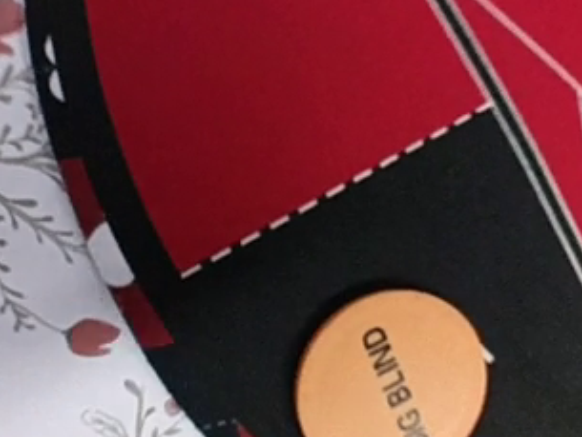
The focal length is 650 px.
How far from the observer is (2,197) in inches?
5.27

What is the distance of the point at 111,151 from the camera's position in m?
0.14

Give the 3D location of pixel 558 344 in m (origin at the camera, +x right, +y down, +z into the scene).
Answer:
(0.073, 0.035, 0.166)

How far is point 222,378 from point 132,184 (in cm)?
4.8

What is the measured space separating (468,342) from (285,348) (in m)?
0.05

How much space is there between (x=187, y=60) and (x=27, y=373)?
0.260ft

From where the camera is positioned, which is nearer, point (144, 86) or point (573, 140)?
point (144, 86)

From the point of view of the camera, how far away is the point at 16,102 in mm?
134

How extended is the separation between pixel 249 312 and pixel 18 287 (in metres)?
0.05

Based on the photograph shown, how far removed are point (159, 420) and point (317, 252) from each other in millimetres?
53

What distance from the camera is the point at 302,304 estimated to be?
0.488 feet

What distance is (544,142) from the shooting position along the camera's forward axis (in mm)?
164

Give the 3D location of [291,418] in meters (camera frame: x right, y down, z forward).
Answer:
(0.000, 0.047, 0.148)

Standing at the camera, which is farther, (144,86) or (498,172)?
(498,172)

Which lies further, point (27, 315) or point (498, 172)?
point (498, 172)

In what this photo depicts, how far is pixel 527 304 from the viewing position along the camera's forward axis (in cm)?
16.3

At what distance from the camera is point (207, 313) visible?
143 millimetres

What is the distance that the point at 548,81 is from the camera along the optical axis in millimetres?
164

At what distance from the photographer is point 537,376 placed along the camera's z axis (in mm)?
164

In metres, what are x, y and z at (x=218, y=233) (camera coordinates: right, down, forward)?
(-0.016, 0.003, 0.143)
